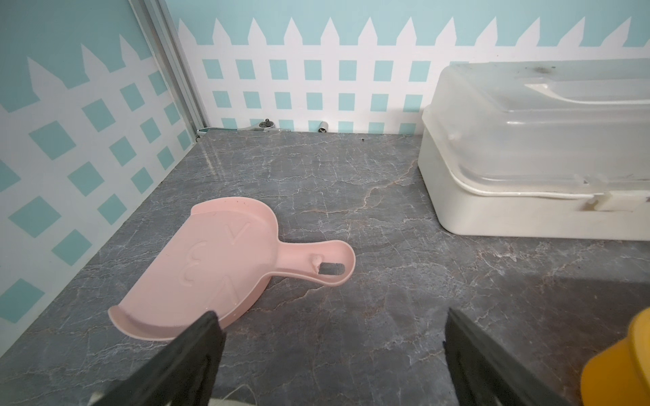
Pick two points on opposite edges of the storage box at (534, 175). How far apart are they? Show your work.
Real size ≈ 17.1 cm
Opposite edges: (534, 62), (534, 236)
Size in pixels = 236 - 62 = 174 px
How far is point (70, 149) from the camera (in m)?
0.260
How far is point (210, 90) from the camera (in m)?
0.428
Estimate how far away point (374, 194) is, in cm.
29.8
